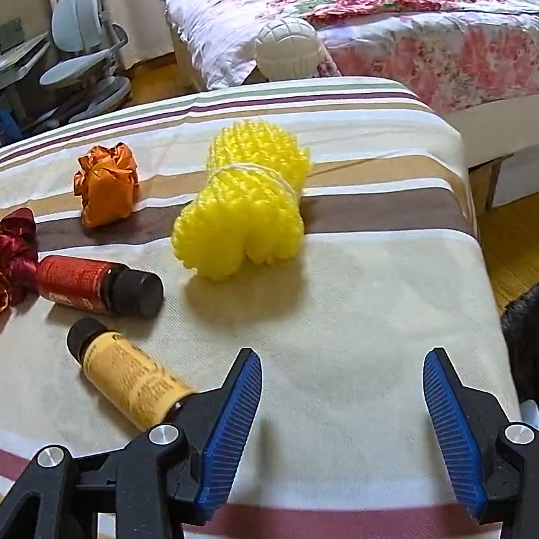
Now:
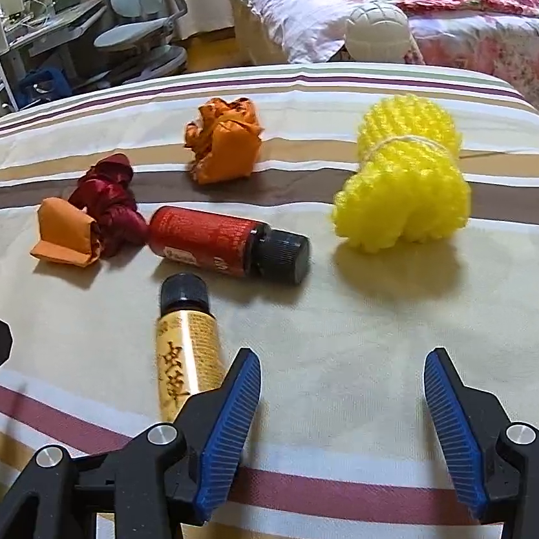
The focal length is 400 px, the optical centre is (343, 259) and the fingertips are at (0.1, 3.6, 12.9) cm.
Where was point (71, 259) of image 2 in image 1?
out of view
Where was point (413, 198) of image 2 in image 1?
[240, 225]
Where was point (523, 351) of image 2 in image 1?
[364, 366]
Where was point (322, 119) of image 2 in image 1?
[201, 150]
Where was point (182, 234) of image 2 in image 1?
[57, 280]
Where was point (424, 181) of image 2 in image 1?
[247, 207]
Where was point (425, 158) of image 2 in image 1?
[249, 184]
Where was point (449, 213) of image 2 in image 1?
[279, 234]
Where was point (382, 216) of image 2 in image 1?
[215, 246]
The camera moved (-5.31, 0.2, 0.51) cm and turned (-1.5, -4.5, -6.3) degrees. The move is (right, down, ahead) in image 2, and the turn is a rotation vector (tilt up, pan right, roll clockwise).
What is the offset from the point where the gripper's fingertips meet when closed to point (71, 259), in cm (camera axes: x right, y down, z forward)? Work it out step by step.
Match in image 1: out of view, so can't triangulate
Depth ≈ 16.2 cm
Right of the camera ≈ -13.3 cm
Down from the camera ≈ 0.0 cm
Offset = (right, down, depth) - fingertips = (-13.3, 0.0, 16.2) - (0.1, 3.6, 12.9) = (-13.4, -3.6, 3.3) cm
Is that point where the fingertips would close? no
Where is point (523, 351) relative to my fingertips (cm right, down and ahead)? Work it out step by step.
Match in image 1: (364, 366)
Lens distortion: too large to triangulate
Depth ≈ 13.6 cm
Right of the camera ≈ 6.7 cm
Down from the camera ≈ 3.4 cm
Offset = (right, down, depth) - fingertips = (6.7, 3.4, 13.6) - (0.1, 3.6, 12.9) = (6.6, -0.2, 0.7) cm
Is that point where the fingertips would close? no
